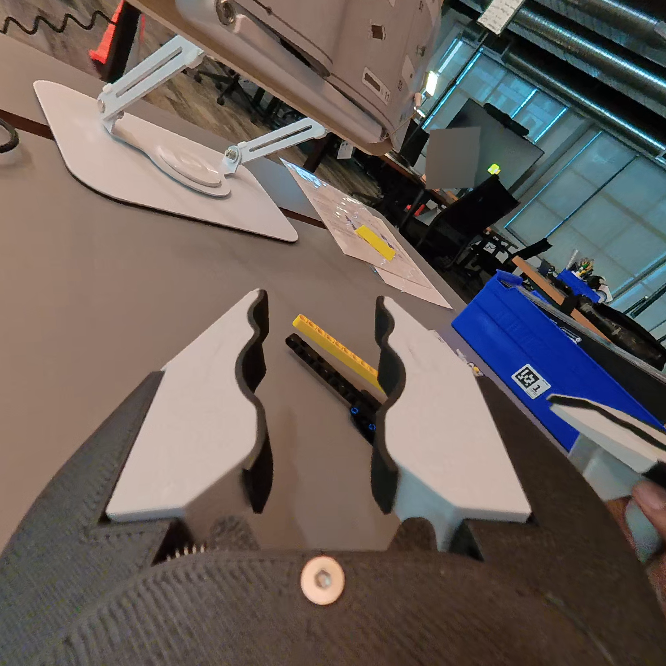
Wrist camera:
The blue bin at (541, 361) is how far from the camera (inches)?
Approximately 19.0 in
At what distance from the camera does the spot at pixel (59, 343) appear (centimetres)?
Approximately 16.3 cm
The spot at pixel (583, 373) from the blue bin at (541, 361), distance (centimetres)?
Approximately 4.8 cm
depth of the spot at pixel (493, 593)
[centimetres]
Approximately 4.9 cm
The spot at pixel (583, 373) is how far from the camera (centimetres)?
Approximately 45.4 cm
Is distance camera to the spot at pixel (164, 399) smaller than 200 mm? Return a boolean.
True
